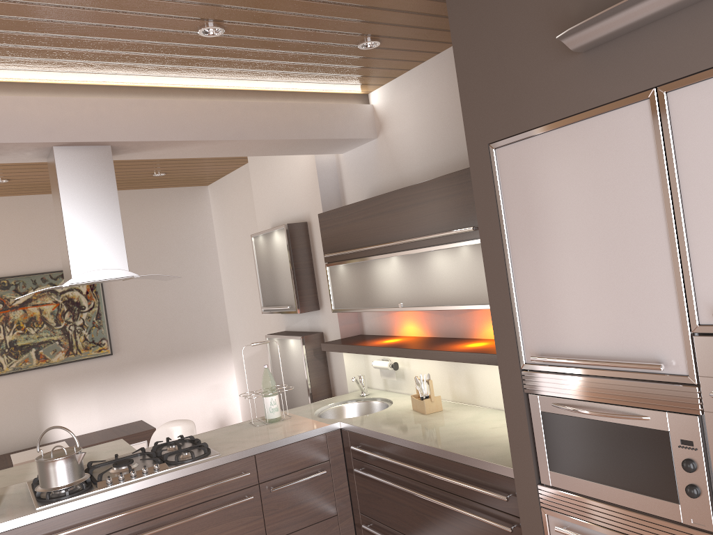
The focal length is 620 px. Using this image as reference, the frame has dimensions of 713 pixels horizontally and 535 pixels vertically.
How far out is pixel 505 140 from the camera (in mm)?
2008

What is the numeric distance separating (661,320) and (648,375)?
0.16 m

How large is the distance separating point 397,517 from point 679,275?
6.14 feet

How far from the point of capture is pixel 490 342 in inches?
115

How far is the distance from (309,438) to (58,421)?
10.3 ft

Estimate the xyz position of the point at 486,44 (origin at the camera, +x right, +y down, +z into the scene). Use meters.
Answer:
(0.43, -0.73, 2.03)

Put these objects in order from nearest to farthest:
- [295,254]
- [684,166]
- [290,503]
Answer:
[684,166]
[290,503]
[295,254]

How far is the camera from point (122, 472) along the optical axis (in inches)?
113

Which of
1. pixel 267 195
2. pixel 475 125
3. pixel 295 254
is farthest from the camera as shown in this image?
pixel 267 195

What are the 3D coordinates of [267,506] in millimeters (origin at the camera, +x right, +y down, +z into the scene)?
(-437, 1167, 3013)

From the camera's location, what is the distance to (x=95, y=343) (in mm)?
5442

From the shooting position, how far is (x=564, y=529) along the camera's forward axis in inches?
77.8

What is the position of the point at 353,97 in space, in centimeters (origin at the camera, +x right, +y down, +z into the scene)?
(-2, -99, 359)

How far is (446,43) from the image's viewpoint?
9.71ft

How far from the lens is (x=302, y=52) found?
280cm

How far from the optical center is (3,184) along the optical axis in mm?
4707

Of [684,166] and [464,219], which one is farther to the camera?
[464,219]

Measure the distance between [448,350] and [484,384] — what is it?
38cm

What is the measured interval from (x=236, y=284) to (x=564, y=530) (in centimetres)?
427

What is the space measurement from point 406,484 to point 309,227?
1.91 meters

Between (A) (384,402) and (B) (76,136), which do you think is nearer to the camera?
(B) (76,136)

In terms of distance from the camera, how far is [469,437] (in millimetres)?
2670

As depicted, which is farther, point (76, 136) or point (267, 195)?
point (267, 195)
